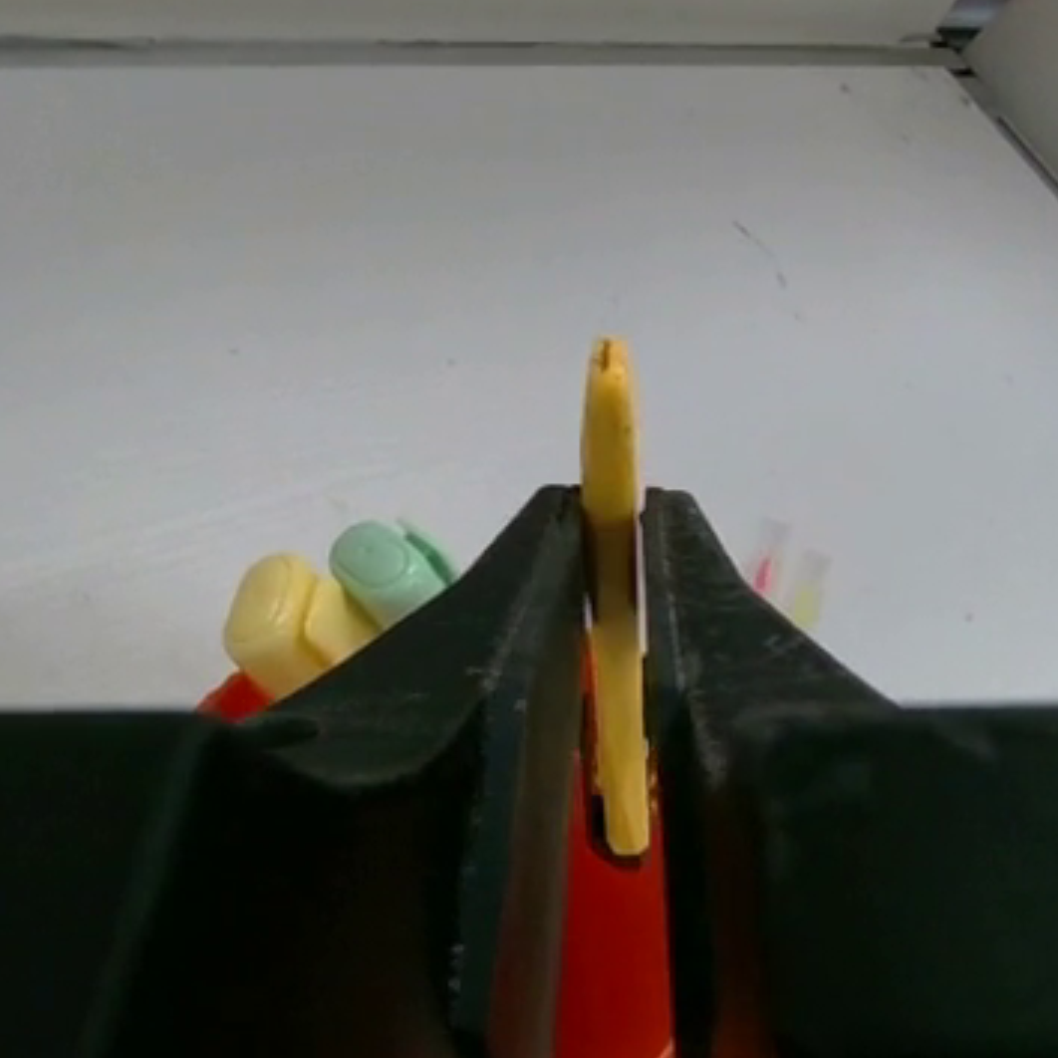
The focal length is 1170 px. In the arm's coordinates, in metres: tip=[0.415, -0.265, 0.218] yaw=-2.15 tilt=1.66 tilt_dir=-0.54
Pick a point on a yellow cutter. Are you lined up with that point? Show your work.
Yellow cutter: pixel (608, 452)
Where the gripper would land if lowered straight down: (301, 987)
Error right in the image ≈ -0.007 m (as if seen from straight overhead; perspective puts the point's pixel right of the landing spot)
Error up in the image ≈ -0.004 m
Image right, in the arm's axes = (cos(yaw), sin(yaw)) = (cos(-2.15), sin(-2.15)) = (-0.547, -0.837)
Image up, in the arm's axes = (-sin(yaw), cos(yaw)) = (0.837, -0.547)
Move = error right × image right + error up × image up = -0.007 × (-0.547, -0.837) + (-0.004) × (0.837, -0.547) = (0.000, 0.008) m
Goal = tip + move = (0.415, -0.265) + (0.000, 0.008) = (0.415, -0.257) m
Distance to move = √(0.000² + 0.008²) = 0.008 m
Lined up (within 0.02 m)? 0.008 < 0.02, so yes
